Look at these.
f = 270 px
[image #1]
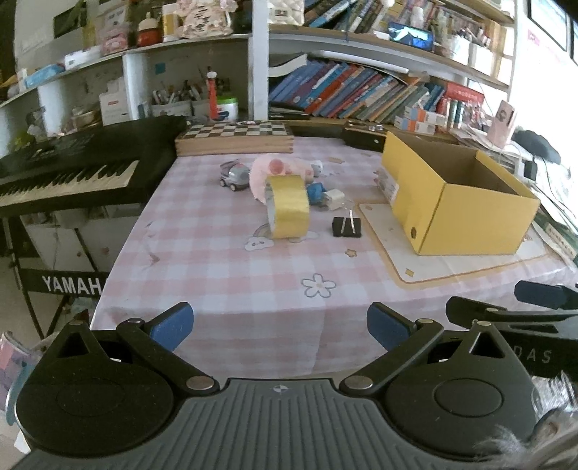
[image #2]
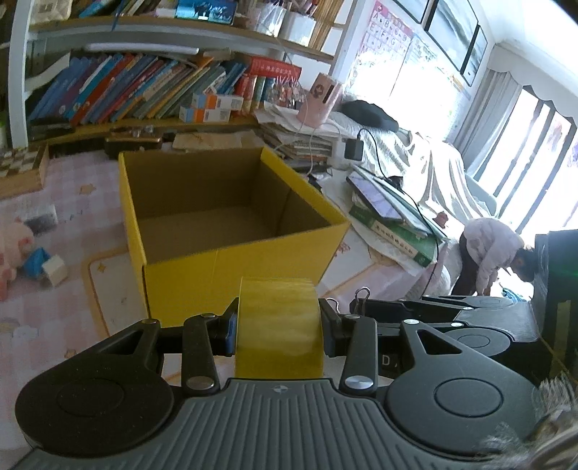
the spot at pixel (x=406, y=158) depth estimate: 154.7 cm
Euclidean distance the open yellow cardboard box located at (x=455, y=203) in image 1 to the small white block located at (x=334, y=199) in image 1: 18.8 cm
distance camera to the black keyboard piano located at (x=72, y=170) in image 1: 53.6 cm
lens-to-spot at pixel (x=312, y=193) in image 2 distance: 35.7 cm
